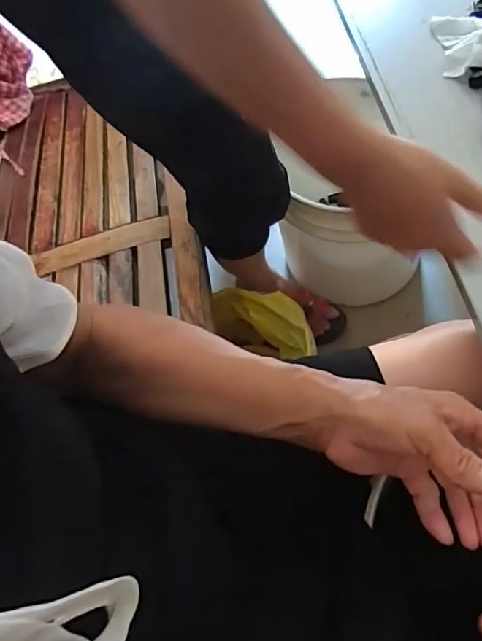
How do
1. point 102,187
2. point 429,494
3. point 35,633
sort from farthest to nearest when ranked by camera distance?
1. point 102,187
2. point 429,494
3. point 35,633

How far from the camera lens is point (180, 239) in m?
0.816

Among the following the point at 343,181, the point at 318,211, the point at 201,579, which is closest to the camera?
the point at 343,181

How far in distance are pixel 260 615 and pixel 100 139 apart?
855 millimetres

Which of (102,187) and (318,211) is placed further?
(102,187)

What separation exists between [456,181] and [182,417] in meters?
0.253

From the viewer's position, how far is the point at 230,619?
1.438 ft

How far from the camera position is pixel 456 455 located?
0.292 meters

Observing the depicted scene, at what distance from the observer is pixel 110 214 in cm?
86.4

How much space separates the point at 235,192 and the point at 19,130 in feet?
2.234

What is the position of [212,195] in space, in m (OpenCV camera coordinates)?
(-0.036, -0.171, 0.649)

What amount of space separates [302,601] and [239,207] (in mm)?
439

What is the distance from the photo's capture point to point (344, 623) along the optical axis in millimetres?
423

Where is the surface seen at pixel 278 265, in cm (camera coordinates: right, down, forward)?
(8.8, -13.4, 110.7)

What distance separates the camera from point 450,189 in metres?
0.278

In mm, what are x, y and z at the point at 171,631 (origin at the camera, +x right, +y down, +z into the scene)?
(-45, 223, 436)

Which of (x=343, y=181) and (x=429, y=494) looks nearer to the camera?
(x=343, y=181)

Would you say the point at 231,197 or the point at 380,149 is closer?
the point at 380,149

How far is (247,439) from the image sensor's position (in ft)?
1.575

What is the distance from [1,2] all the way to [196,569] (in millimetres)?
546

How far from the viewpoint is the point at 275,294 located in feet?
2.777

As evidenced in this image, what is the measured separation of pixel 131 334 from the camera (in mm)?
390

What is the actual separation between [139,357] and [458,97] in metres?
0.441
